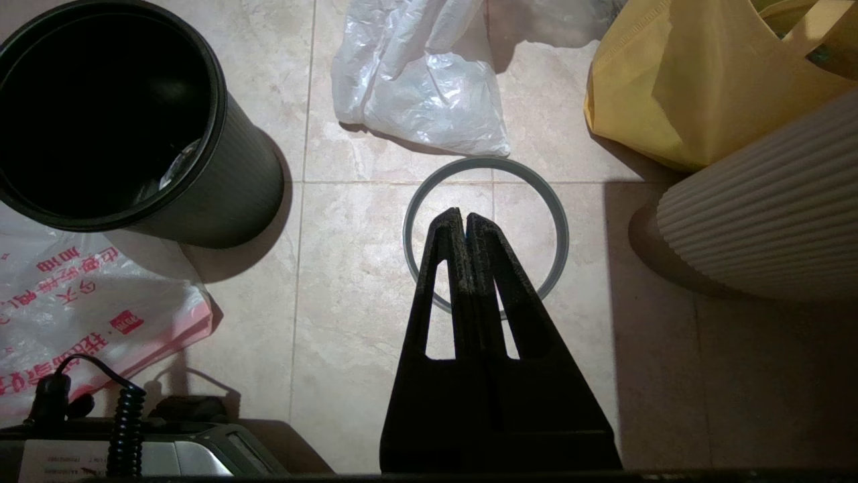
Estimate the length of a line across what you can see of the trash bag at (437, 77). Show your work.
Physical size ~ 25.2 cm
Opposite edges: (332, 77), (495, 77)
Apparent size = 495 - 332 = 163 px
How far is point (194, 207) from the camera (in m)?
0.474
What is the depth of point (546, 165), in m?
0.685
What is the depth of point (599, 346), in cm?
64.3
